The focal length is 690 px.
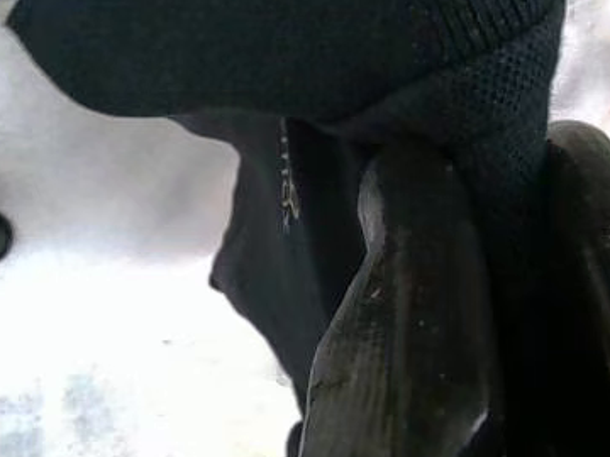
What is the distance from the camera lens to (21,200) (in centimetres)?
76.8

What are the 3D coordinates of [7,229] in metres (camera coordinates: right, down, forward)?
(-0.310, -0.001, 0.762)

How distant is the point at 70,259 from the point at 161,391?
182 mm

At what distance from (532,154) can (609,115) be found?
3.115ft

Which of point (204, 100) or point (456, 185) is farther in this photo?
point (204, 100)

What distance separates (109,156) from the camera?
2.573 feet

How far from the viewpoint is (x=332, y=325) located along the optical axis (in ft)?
0.220

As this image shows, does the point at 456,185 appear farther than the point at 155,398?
No

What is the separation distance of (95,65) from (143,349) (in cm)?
72.5

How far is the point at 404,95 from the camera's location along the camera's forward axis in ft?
0.277

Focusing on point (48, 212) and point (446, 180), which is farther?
point (48, 212)

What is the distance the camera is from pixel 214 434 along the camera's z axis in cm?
83.9

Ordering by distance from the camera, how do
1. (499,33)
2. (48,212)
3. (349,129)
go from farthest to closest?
(48,212) > (349,129) > (499,33)

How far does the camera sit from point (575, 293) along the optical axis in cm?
6.3

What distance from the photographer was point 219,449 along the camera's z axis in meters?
0.841

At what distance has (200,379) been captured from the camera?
2.722 feet

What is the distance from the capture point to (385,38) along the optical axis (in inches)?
3.29

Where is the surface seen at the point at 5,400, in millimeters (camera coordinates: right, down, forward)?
(-316, 182, 783)

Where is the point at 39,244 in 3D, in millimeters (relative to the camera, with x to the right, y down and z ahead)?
(-282, 16, 776)

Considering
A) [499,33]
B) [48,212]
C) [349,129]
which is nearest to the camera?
[499,33]

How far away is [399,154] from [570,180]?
20 millimetres

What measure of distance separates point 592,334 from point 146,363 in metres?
0.796
